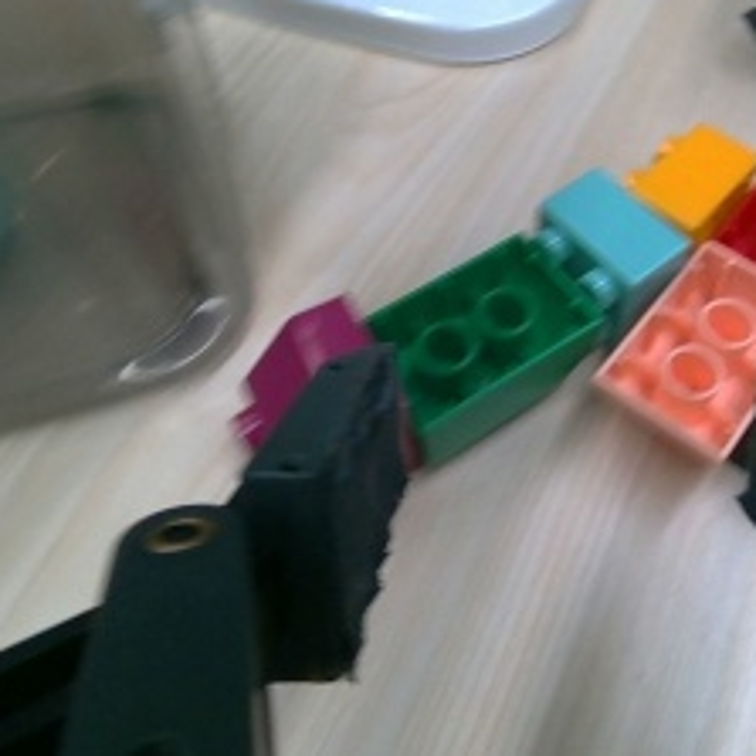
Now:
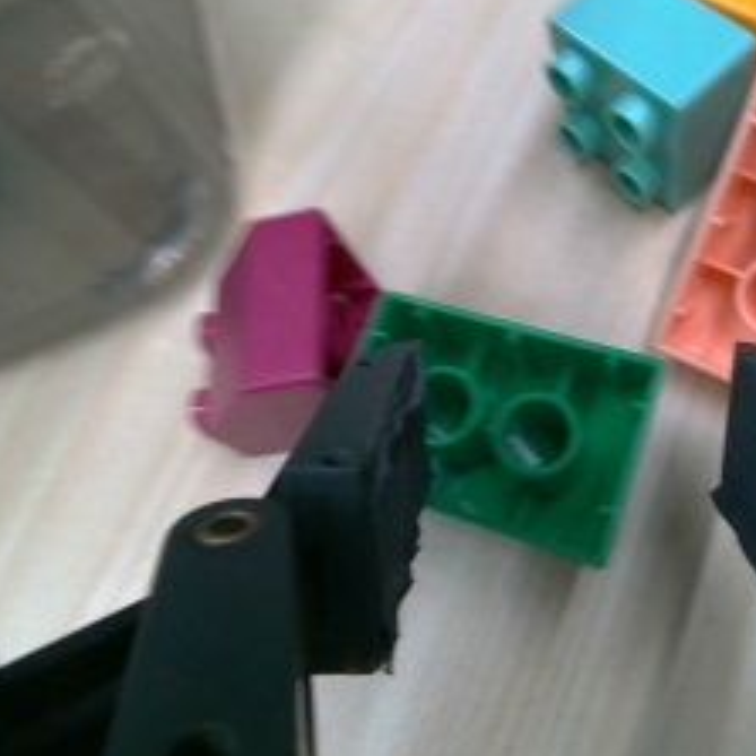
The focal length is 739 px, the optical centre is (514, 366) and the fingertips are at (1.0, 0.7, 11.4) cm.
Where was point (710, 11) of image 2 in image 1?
[660, 218]
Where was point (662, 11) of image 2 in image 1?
[624, 212]
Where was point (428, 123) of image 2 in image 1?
[422, 262]
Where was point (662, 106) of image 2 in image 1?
[619, 282]
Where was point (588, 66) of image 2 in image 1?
[566, 243]
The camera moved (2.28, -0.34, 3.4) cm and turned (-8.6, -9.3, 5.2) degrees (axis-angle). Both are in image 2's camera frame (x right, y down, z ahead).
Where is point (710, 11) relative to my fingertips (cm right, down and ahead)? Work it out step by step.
Same point in image 1: (660, 218)
Lens distortion: small
With the camera's turn undone = (660, 218) rotated by (8.6, 9.3, -5.2) degrees = (779, 68)
Parallax in x = 779 - 710 = 69 px
Pixels from centre = 779 - 514 = 265 px
Depth = (focal length * move right - pixels from centre * move ahead) / parallax = (739 * 2.28 - 265 * 3.4) / 69 = (1684.92 - 901) / 69 = 783.92 / 69 = 11.4 cm
Right of the camera = (x - centre x) * depth / focal length = (710 - 514) * 11.4 / 739 = 3.0 cm
Down from the camera = (y - centre y) * depth / focal length = (11 - 366) * 11.4 / 739 = -5.5 cm
Offset = (right, down, depth) - fingertips = (3.0, -5.5, 11.4) - (1.0, 0.7, 11.4) = (2.0, -6.2, 0.0) cm
If I closed now, would that point be between the fingertips? no
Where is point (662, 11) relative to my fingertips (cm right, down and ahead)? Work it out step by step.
Same point in image 1: (624, 212)
Lens distortion: small
With the camera's turn undone = (624, 212) rotated by (8.6, 9.3, -5.2) degrees = (738, 67)
Parallax in x = 738 - 662 = 76 px
Pixels from centre = 738 - 514 = 224 px
Depth = (focal length * move right - pixels from centre * move ahead) / parallax = (739 * 2.28 - 224 * 3.4) / 76 = (1684.92 - 761.6) / 76 = 923.32 / 76 = 12.1 cm
Right of the camera = (x - centre x) * depth / focal length = (662 - 514) * 12.1 / 739 = 2.4 cm
Down from the camera = (y - centre y) * depth / focal length = (11 - 366) * 12.1 / 739 = -5.8 cm
Offset = (right, down, depth) - fingertips = (2.4, -5.8, 12.1) - (1.0, 0.7, 11.4) = (1.4, -6.5, 0.7) cm
If I closed now, would that point be between the fingertips? no
